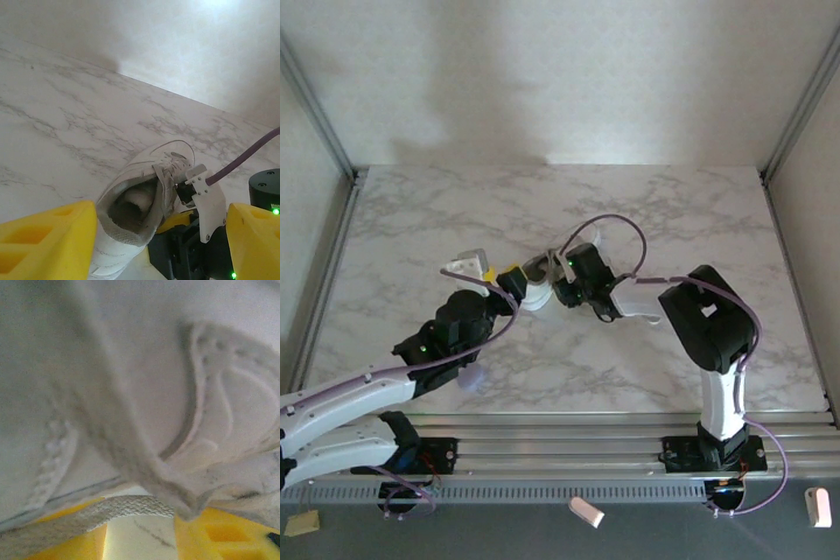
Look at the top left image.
[request] Distance the end effector must still advance to draw level with the sneaker @ column 141, row 205?
[reply] ~5.4 in
[request] Is the sneaker @ column 141, row 205 sitting left or right of the fingertips?
[reply] Left
